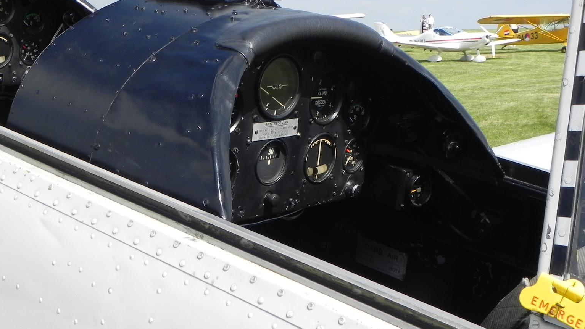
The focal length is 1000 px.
Query: At what distance from the camera does the round gauge dial at 279,87 appear? Tell me briefly.
Result: 4.7 ft or so.
Query: Range to point 201,102? Tell me briefly.
Result: Close to 4.2 ft.
Query: I want to know how far the rear instrument panel at 296,134 is from the camera. Tell me briefly.
Result: About 4.8 ft from the camera.
Query: Which is nearer to the camera, would you say: point 395,86 or point 125,150? Answer in a sentence.
Result: Pretty sure it's point 125,150.
Query: distance from camera to point 165,65? Tell me briefly.
Result: Depth: 4.3 ft.
